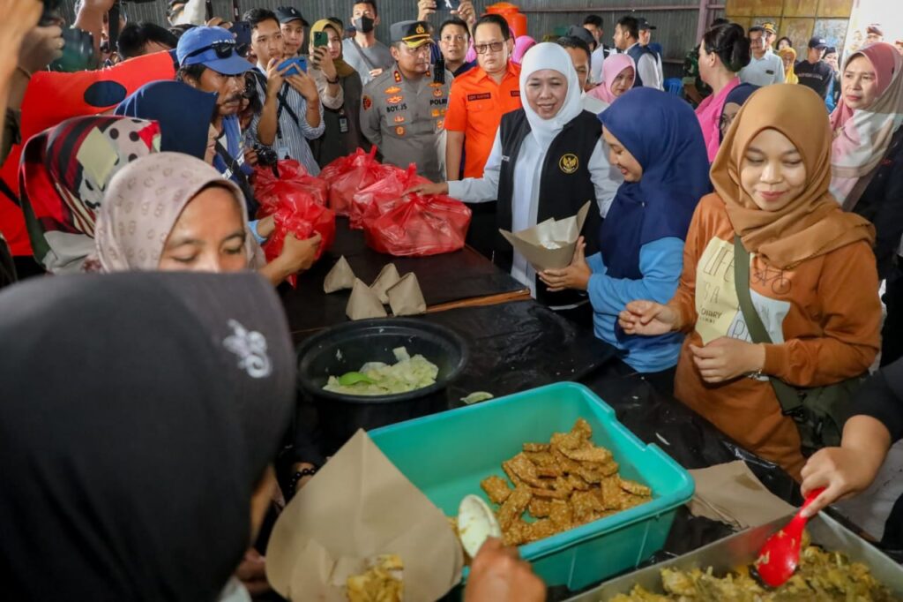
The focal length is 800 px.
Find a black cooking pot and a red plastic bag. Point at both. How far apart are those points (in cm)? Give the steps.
Black cooking pot: at (376, 349), depth ≈ 170.1 cm
Red plastic bag: at (420, 227), depth ≈ 256.2 cm
Gap in the image plane ≈ 34.5 cm
Depth gap = 256.2 − 170.1 = 86.1 cm
Distance = √(gap in the image plane² + depth gap²) = √(34.5² + 86.1²) = 92.8 cm
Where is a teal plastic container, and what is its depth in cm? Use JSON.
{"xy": [534, 420], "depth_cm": 153.5}
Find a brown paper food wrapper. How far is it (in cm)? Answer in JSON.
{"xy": [361, 530], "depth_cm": 122.2}
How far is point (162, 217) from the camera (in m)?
1.349
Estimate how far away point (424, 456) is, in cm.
144.5
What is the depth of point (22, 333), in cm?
72.4
